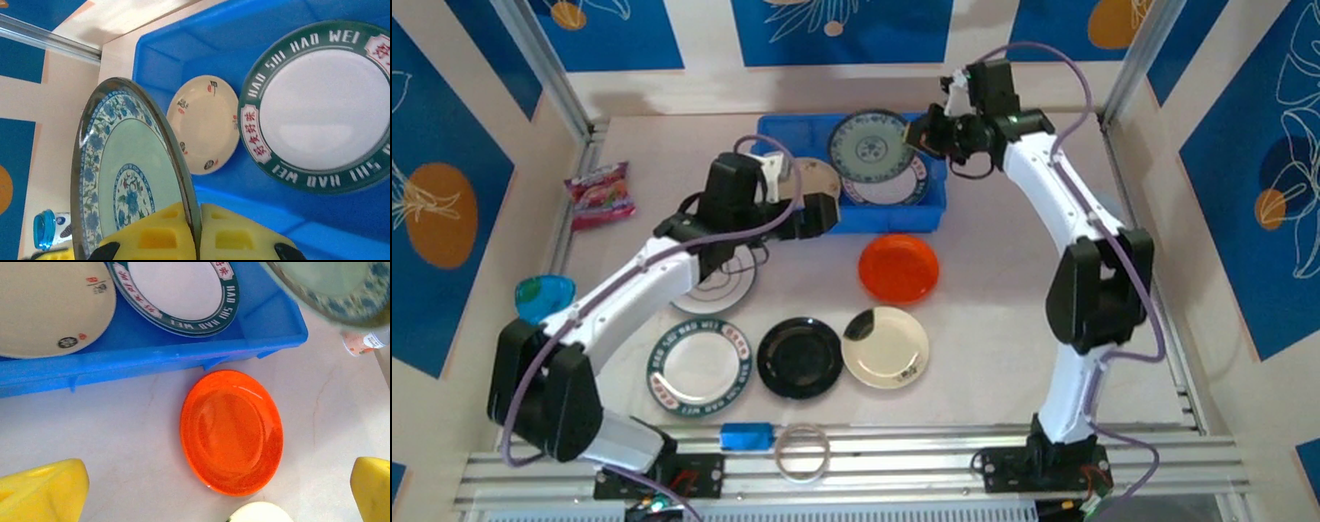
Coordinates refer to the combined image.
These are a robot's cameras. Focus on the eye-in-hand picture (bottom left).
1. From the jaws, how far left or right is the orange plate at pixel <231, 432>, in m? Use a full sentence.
The lateral shift required before the jaws line up with the orange plate at pixel <231, 432> is 0.018 m to the right.
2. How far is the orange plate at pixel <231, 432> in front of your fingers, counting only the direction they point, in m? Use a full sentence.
In the gripper's forward direction, the gap from the tips to the orange plate at pixel <231, 432> measures 0.196 m.
